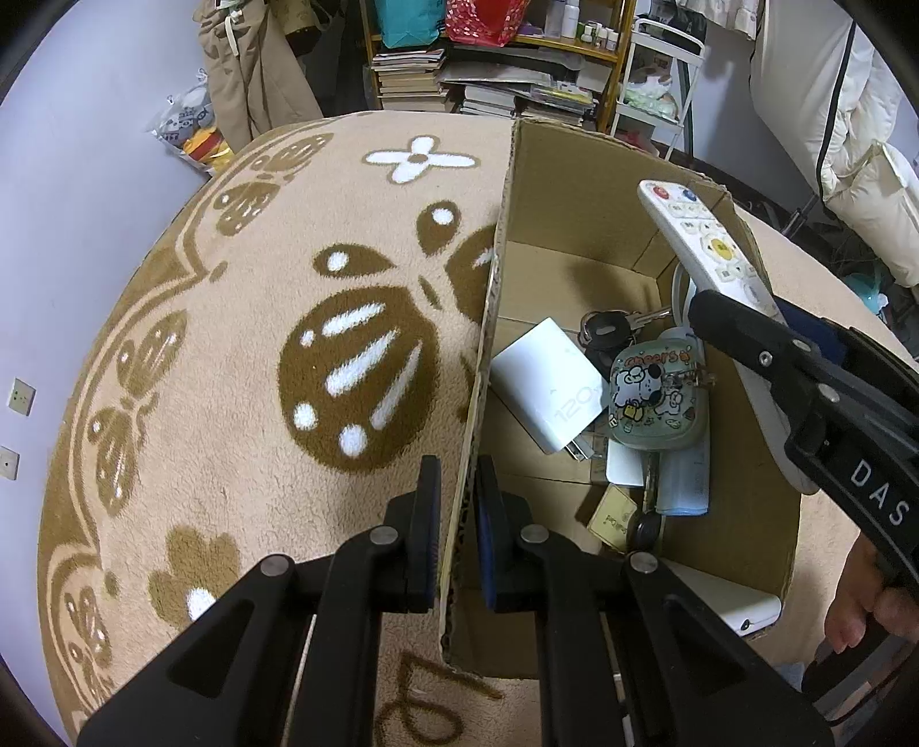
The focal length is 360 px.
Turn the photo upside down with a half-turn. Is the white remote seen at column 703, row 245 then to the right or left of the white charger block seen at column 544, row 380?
Left
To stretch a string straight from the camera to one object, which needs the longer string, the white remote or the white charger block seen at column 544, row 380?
The white charger block
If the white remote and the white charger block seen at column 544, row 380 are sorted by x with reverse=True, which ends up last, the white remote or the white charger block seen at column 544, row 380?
The white charger block
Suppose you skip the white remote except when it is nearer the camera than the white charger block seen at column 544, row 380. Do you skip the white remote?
No
